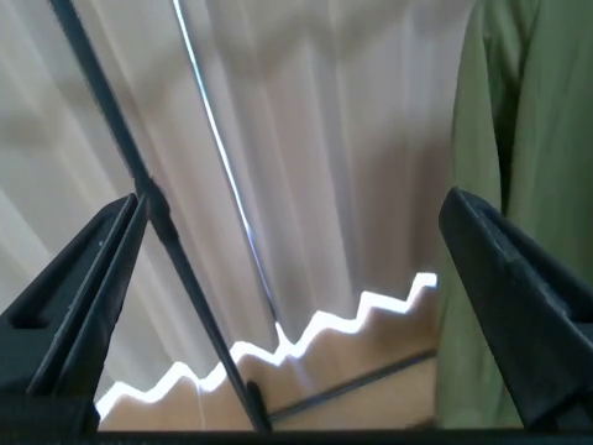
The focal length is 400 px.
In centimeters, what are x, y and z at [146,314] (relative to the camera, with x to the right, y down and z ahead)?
(-34.4, 21.1, 89.2)

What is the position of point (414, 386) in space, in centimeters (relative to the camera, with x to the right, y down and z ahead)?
(30.4, 42.4, 105.9)

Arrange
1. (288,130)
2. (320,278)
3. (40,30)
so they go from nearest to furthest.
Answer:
1. (40,30)
2. (288,130)
3. (320,278)

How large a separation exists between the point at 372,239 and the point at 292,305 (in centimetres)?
26.5

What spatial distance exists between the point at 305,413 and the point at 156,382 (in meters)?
0.416

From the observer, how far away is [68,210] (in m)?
0.669

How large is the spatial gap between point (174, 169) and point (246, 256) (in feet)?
0.877

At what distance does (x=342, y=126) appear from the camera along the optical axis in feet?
2.490

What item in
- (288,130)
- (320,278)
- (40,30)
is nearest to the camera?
(40,30)

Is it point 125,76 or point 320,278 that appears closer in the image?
point 125,76

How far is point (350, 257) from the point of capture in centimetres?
98.6

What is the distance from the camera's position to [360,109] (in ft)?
2.460

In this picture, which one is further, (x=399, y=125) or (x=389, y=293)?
(x=389, y=293)

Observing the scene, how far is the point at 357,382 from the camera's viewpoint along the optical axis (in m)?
1.088

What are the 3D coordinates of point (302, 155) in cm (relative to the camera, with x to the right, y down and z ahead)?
(1.0, -12.9, 76.8)

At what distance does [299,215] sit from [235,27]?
39.3cm

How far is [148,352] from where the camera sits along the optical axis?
987 mm

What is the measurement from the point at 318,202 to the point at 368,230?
0.170 metres

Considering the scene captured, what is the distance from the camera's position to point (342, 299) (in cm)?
107.3

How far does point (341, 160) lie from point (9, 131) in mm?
571

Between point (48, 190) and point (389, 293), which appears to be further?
point (389, 293)

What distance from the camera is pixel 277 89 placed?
0.675 metres

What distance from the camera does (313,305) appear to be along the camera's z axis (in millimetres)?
1055
